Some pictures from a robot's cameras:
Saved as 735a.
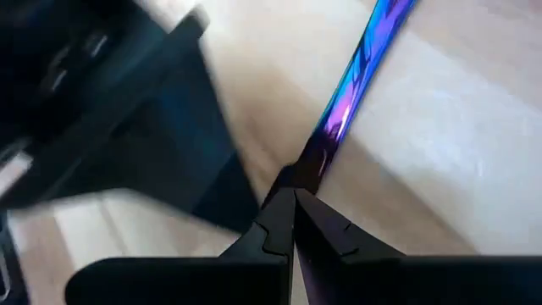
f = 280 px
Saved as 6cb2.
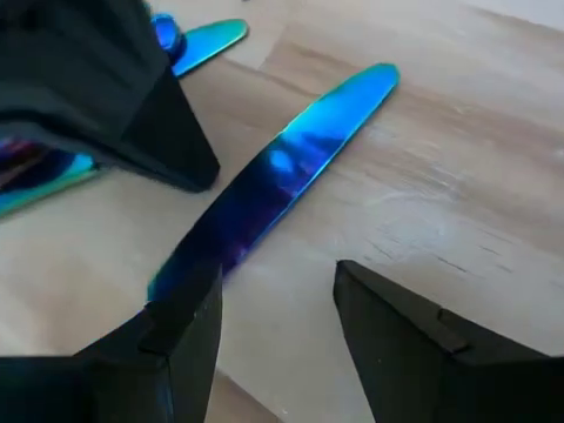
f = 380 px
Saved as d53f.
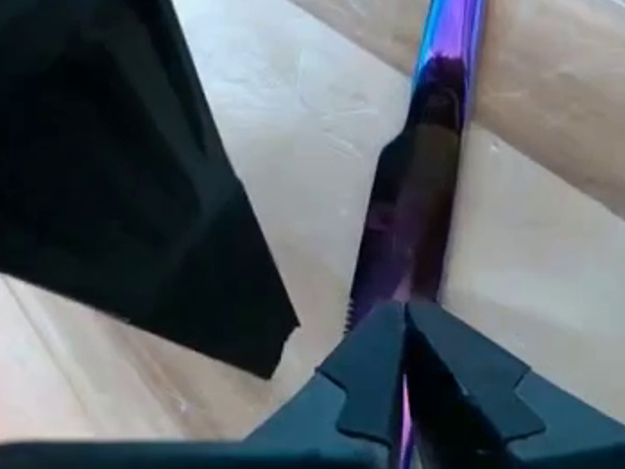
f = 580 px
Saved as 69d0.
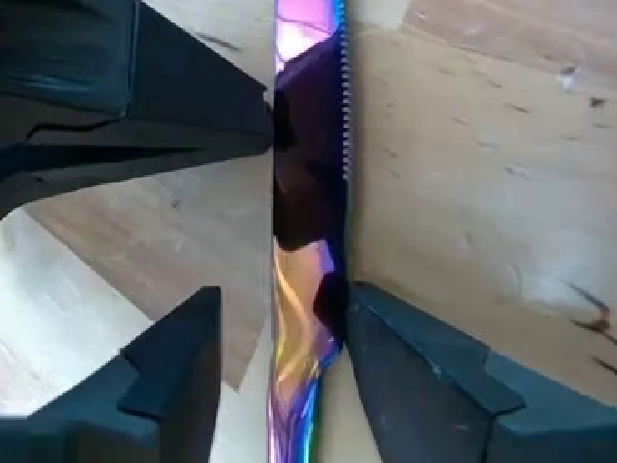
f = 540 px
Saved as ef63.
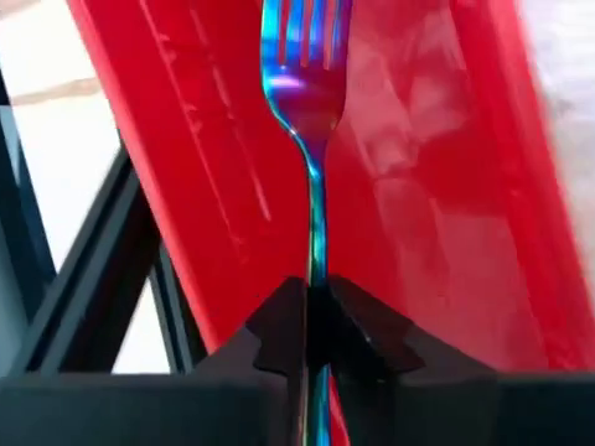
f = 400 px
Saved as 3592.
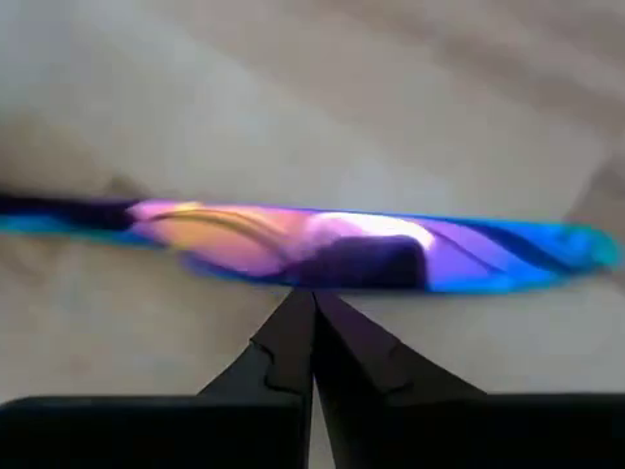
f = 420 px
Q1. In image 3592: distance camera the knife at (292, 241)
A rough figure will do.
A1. 11 cm.

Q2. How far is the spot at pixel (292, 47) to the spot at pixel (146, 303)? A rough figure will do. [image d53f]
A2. 9 cm.

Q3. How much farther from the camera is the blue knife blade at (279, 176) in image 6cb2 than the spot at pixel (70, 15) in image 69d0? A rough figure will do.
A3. 4 cm.

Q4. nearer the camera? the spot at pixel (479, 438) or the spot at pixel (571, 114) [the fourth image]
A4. The spot at pixel (479, 438).

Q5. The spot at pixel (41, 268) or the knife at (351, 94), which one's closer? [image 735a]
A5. The knife at (351, 94).

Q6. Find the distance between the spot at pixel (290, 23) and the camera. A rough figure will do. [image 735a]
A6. 14 cm.

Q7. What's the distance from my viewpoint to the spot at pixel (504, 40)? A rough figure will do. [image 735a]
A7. 10 cm.

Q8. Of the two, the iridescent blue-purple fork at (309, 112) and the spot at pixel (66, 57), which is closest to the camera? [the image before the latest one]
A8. The iridescent blue-purple fork at (309, 112).

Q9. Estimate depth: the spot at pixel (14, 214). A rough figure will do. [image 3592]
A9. 12 cm.

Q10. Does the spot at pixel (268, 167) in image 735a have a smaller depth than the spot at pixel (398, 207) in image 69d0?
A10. Nope.

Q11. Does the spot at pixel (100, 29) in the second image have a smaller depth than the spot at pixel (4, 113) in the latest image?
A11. Yep.

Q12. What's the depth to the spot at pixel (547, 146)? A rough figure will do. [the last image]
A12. 11 cm.

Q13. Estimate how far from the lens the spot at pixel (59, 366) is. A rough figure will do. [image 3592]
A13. 11 cm.

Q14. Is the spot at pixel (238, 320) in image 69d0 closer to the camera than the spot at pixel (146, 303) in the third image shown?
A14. Nope.

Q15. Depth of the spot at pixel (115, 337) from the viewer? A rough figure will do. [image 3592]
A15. 11 cm.

